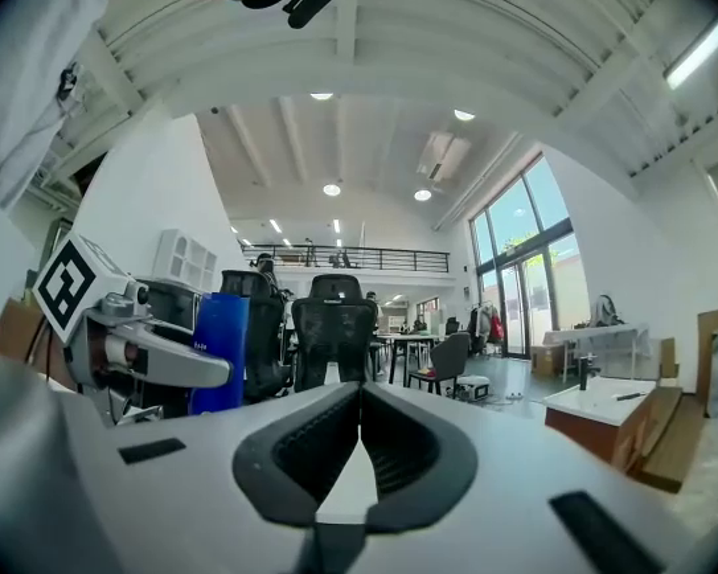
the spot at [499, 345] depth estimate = 4.3 m
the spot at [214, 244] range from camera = 3.0 m
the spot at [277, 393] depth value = 1.2 m
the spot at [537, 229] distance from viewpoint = 3.4 m
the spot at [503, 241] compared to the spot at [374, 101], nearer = the spot at [374, 101]
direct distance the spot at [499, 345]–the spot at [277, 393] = 5.2 m
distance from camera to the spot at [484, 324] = 4.5 m
